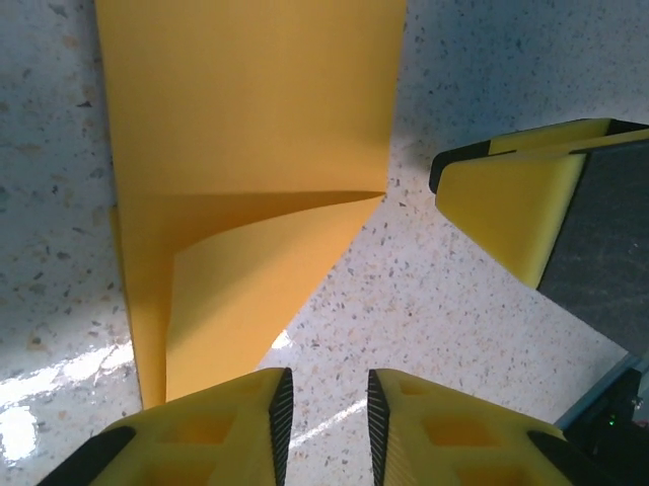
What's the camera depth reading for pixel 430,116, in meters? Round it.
Approximately 0.17 m.
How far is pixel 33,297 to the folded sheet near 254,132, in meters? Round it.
Approximately 0.08 m.
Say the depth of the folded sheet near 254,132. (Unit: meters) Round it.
Approximately 0.12 m.
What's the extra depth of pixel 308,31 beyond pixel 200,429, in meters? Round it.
Approximately 0.06 m.
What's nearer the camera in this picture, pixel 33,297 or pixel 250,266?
Pixel 33,297.
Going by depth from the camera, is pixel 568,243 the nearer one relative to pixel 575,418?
Yes.
